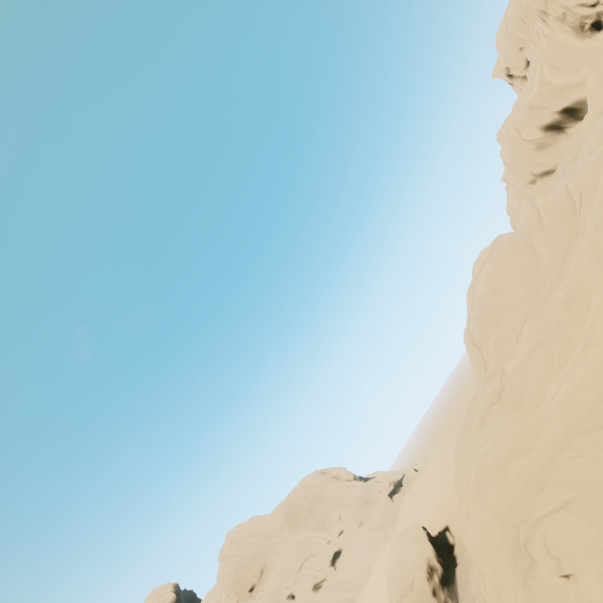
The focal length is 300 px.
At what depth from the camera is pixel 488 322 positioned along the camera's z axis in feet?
58.3

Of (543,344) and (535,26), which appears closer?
(543,344)

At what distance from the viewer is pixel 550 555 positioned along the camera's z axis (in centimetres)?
1023

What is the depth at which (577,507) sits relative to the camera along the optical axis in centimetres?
1002

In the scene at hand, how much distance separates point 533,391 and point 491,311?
5.44 m

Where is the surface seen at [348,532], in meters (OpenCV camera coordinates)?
(8.39, 41.60, 54.22)

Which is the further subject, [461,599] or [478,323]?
[461,599]

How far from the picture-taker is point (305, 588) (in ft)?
165

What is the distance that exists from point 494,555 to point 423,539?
26.5 m

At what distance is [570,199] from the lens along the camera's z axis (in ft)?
48.0

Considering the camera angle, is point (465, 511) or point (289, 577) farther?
point (289, 577)

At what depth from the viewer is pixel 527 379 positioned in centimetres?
1438

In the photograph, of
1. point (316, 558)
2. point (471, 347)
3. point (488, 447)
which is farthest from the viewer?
point (316, 558)

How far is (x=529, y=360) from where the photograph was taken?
1452 centimetres

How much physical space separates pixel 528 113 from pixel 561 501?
28.5 m

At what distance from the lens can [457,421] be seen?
182 ft

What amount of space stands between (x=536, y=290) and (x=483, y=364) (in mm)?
5076

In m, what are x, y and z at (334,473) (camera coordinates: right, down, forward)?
(7.61, 40.24, 70.56)

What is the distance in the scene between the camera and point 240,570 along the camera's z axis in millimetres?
60094

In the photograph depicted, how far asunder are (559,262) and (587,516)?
1088 centimetres

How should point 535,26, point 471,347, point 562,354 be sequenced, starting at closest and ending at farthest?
point 562,354, point 471,347, point 535,26

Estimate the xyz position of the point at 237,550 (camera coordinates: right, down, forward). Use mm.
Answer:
(-13619, 53365, 64562)

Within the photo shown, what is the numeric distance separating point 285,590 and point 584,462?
62.1m
